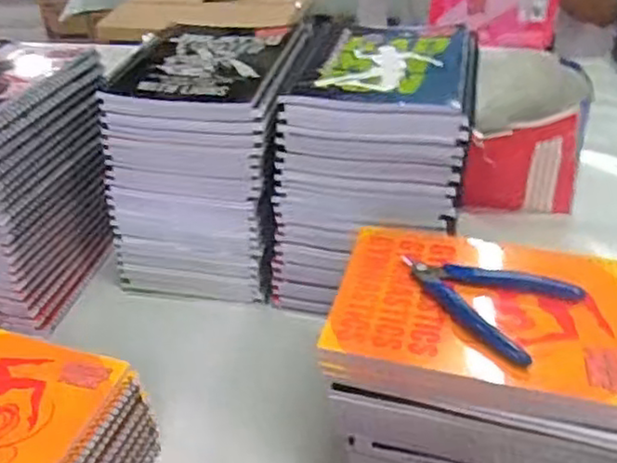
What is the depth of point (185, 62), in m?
0.663
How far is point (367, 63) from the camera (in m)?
0.632
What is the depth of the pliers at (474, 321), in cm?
48.1
